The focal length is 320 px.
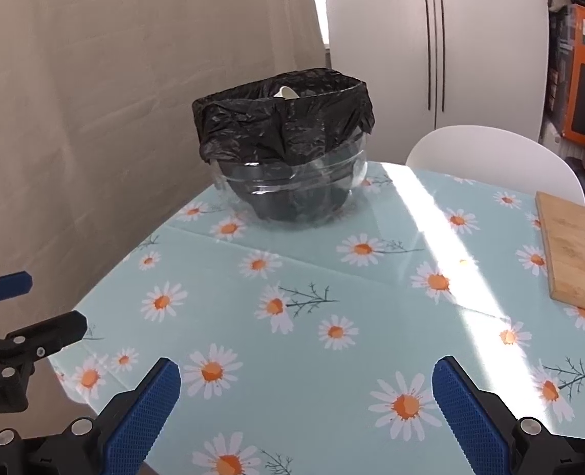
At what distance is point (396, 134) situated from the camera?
1.42 m

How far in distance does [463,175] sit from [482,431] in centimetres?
59.5

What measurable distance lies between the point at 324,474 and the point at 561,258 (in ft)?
1.25

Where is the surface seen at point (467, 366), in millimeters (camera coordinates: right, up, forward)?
(162, -116, 241)

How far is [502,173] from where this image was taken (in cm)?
51.0

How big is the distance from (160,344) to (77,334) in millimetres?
182

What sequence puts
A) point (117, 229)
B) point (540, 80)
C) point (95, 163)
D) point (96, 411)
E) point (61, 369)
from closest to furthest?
1. point (96, 411)
2. point (61, 369)
3. point (95, 163)
4. point (117, 229)
5. point (540, 80)

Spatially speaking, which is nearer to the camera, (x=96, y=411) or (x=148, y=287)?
(x=96, y=411)

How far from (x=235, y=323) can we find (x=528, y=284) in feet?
1.15

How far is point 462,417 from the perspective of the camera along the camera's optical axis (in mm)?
75

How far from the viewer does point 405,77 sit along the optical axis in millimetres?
1229

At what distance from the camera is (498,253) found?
34.9cm

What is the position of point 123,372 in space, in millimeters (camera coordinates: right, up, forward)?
(-189, -144, 287)

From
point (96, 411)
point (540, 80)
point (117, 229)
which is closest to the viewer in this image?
point (96, 411)

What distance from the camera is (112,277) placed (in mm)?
425

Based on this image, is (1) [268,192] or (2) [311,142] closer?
(2) [311,142]

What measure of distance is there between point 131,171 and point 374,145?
1.21m

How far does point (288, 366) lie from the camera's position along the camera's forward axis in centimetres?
27.5

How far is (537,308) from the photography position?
270 millimetres

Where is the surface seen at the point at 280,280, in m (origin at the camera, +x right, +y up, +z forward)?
(-0.015, -0.050, 0.368)

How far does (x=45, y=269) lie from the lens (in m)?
0.49

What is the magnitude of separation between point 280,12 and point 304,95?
2.414ft

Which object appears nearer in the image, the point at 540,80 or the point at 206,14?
the point at 206,14
